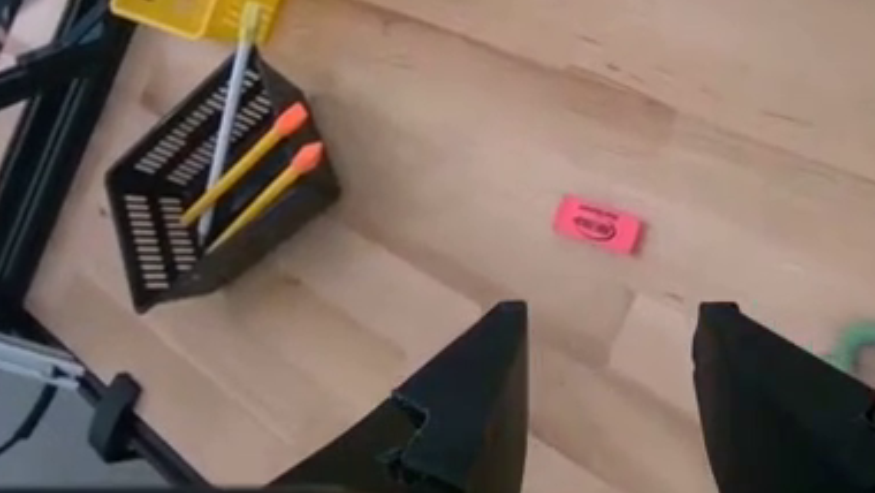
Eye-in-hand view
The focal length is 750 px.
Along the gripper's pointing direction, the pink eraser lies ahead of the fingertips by 26.5 centimetres.
